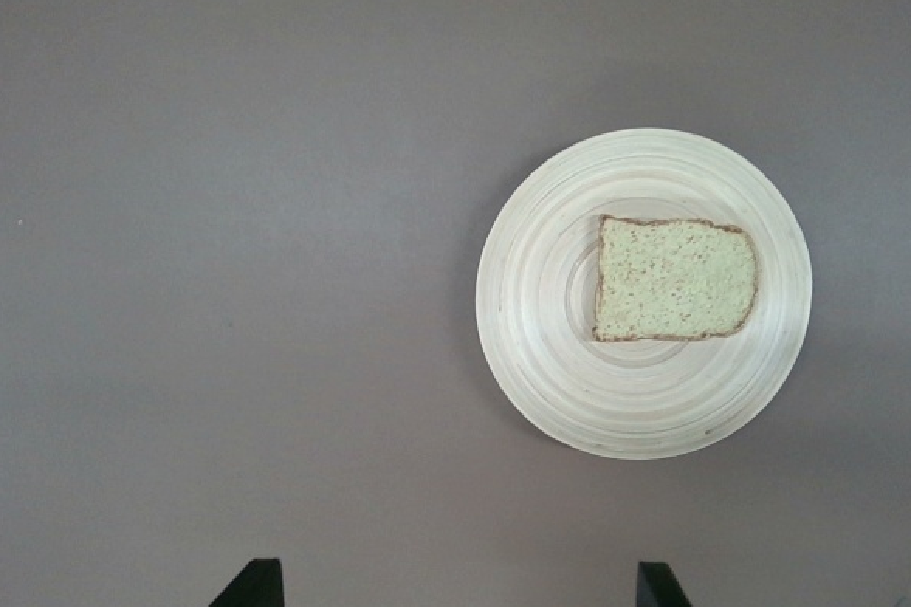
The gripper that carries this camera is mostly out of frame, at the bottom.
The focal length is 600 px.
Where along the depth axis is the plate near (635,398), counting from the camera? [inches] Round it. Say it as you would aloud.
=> twenty-three inches
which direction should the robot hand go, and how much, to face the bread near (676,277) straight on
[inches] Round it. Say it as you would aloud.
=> right by seven inches; up by four inches
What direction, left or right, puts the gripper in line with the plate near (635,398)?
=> right
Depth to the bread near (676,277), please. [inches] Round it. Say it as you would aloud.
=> twenty-two inches
